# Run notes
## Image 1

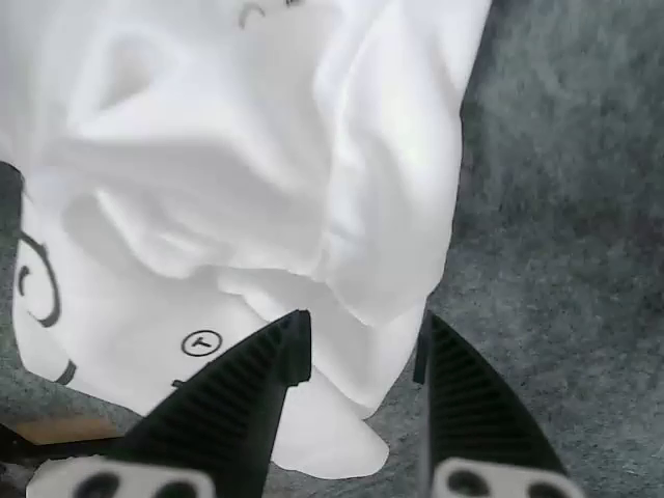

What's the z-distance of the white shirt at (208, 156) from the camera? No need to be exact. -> 7 inches
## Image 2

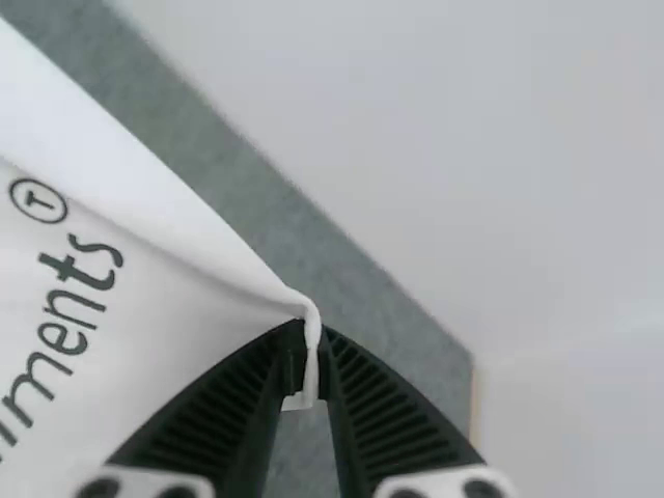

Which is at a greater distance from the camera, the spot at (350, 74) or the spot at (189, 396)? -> the spot at (350, 74)
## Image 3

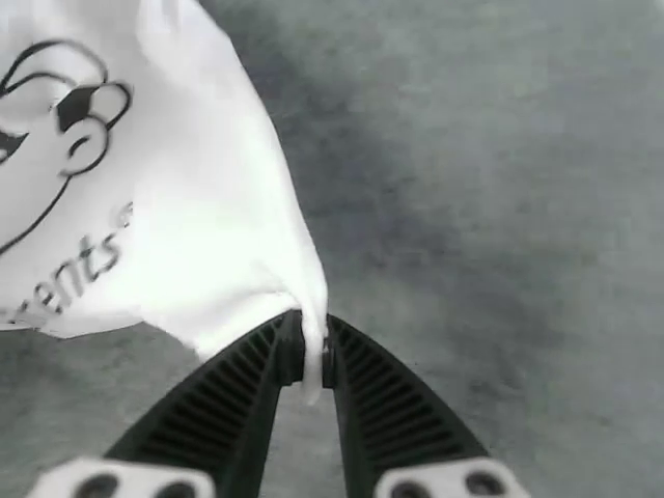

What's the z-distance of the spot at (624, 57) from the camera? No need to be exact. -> 12 inches
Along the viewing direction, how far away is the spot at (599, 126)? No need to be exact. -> 12 inches
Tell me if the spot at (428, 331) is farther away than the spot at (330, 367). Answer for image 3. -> yes
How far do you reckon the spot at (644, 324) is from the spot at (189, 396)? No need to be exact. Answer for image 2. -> 21 inches
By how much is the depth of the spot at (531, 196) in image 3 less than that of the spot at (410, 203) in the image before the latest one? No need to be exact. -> 8 inches
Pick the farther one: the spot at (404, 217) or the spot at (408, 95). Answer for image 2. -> the spot at (404, 217)
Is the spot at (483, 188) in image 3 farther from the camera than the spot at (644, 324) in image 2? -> no
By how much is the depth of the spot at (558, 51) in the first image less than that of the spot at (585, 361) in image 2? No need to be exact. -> 15 inches
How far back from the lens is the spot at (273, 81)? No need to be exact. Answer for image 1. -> 6 inches
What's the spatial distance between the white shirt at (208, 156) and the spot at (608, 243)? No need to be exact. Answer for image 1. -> 6 inches
